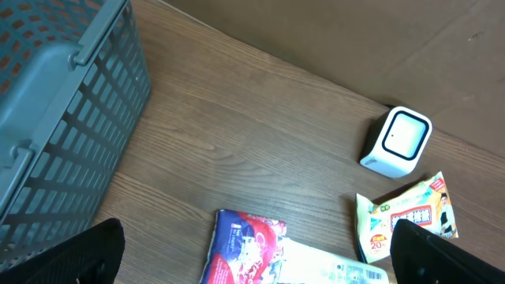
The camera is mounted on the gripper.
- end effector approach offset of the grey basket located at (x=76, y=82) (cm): 18.0
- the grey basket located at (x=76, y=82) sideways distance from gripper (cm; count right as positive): -17.4
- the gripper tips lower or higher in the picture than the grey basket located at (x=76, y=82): lower
